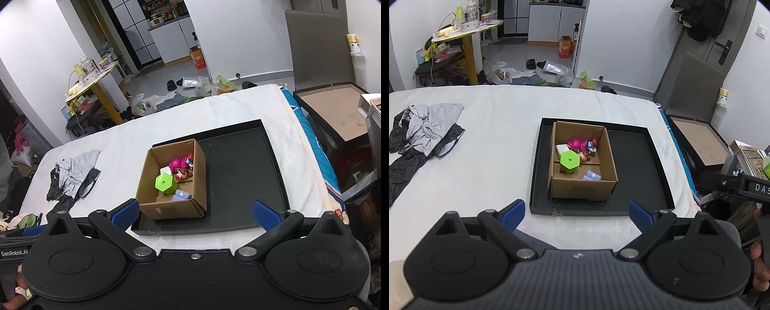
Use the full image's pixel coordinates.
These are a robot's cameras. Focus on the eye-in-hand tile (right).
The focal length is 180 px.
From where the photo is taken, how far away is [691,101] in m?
0.878

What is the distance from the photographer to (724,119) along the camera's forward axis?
33.51 inches

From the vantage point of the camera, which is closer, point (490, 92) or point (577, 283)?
point (577, 283)

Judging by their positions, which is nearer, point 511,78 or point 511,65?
point 511,78

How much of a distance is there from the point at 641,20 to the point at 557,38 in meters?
1.584

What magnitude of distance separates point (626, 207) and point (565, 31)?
9.007ft

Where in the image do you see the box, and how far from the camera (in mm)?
(584, 188), 417 mm

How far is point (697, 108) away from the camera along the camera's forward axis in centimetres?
90.0

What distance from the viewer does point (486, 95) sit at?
721 millimetres

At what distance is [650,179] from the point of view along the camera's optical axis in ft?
1.830

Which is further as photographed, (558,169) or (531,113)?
(531,113)

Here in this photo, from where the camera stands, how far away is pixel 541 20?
6.696 feet

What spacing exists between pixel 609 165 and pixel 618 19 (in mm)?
1474

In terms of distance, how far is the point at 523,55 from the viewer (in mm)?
2093

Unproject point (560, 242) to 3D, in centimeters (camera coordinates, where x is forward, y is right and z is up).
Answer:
(40.5, -4.5, -20.5)

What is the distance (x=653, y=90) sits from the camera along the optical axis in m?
1.805

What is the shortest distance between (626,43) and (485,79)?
1441mm

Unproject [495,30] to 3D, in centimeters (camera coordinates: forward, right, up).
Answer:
(236.6, -153.1, 236.9)

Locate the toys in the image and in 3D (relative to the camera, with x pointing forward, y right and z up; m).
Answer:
[577, 152], at (0.538, -0.003, 0.020)
